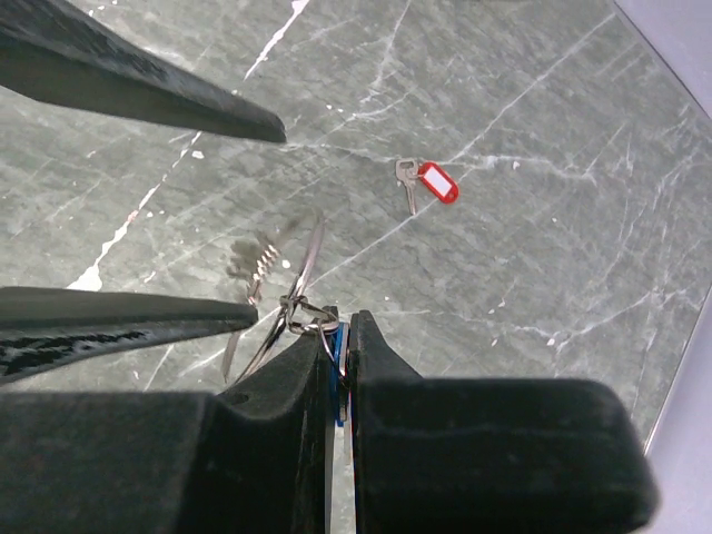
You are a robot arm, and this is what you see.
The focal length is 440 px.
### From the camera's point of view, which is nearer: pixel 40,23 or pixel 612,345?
pixel 40,23

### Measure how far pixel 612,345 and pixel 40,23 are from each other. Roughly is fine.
569 millimeters

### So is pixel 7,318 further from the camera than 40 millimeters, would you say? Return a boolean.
true

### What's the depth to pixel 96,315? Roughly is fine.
95 millimeters

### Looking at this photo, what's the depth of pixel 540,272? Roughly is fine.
470 millimeters

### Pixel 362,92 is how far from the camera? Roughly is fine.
400 millimeters

